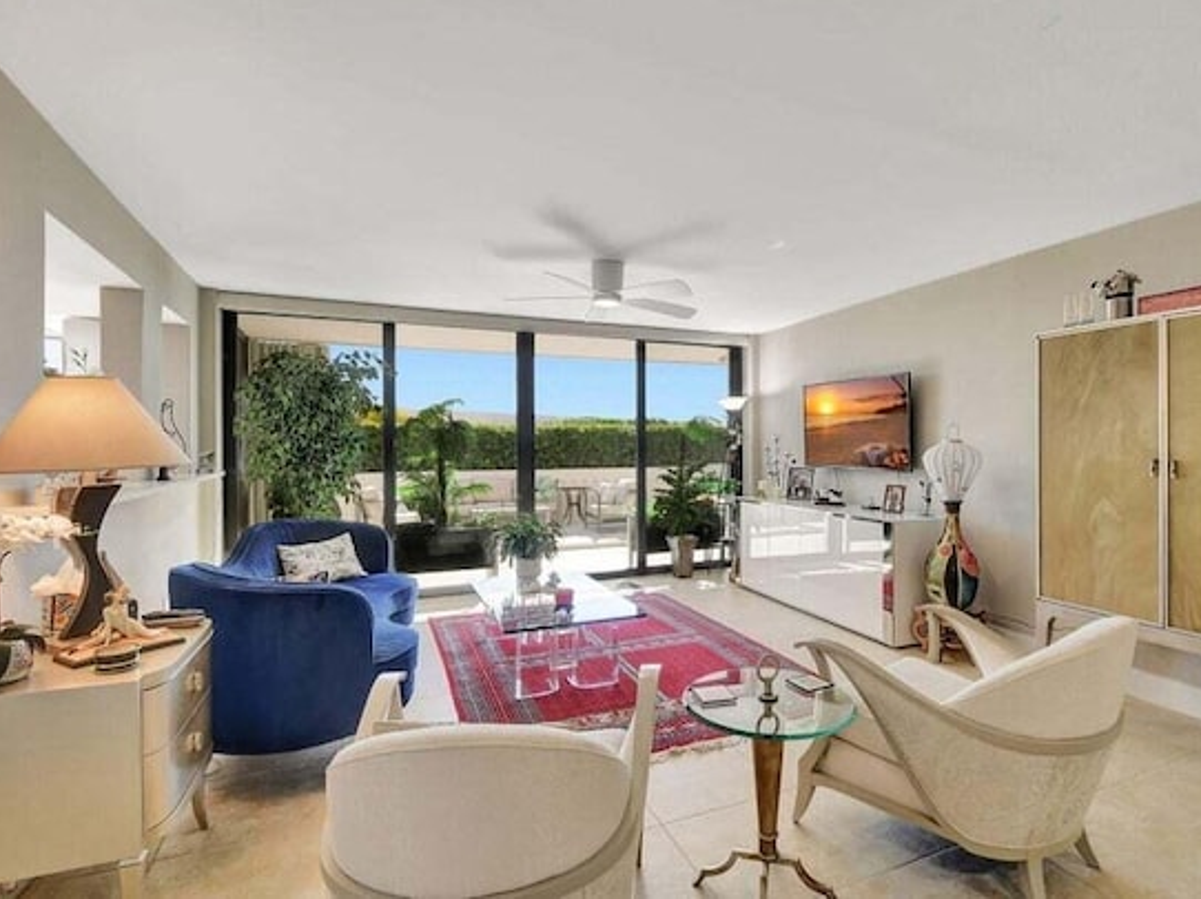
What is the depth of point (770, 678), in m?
2.101
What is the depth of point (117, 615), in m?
1.985
